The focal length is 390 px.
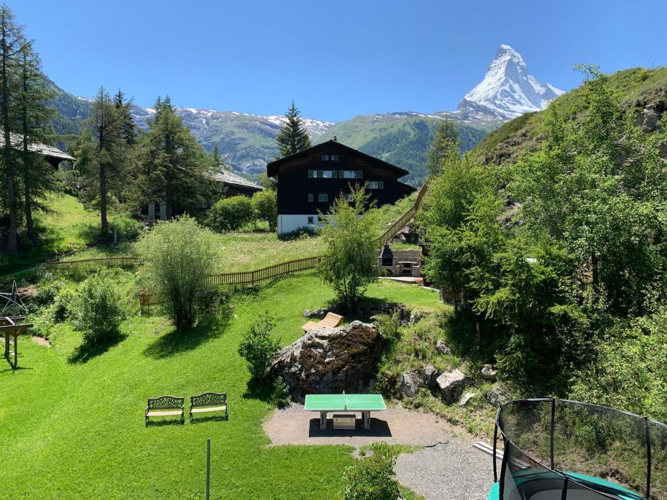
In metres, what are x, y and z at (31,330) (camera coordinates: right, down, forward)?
(-21.12, 5.67, 27.00)

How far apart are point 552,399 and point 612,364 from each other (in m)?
5.01

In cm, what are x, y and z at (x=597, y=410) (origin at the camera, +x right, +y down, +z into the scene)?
(483, 293, 705)

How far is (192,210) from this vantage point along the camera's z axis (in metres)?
50.6

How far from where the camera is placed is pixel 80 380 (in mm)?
19344

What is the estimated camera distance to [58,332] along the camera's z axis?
2658 cm

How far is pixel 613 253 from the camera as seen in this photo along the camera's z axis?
13445 mm

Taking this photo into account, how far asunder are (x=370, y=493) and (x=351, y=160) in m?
39.9

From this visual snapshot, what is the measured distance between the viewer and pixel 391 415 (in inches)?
601

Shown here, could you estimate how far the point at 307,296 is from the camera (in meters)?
25.2

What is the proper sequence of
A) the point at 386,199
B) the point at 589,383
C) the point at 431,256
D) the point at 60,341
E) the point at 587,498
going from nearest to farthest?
the point at 587,498
the point at 589,383
the point at 431,256
the point at 60,341
the point at 386,199

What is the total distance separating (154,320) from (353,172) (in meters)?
27.5

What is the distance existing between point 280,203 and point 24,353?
27.5 m

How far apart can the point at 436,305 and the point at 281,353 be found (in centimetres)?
856

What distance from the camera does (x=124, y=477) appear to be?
1145 centimetres

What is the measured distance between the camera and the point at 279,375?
17.0 m

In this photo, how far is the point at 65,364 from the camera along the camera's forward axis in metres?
21.8

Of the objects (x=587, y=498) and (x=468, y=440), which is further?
(x=468, y=440)

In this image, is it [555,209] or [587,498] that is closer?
[587,498]

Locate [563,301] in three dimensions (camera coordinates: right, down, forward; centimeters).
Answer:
(824, 184, 1379)

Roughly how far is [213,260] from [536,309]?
18.3 meters

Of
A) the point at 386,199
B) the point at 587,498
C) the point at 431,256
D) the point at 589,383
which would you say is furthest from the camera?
the point at 386,199

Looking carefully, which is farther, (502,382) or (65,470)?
(502,382)
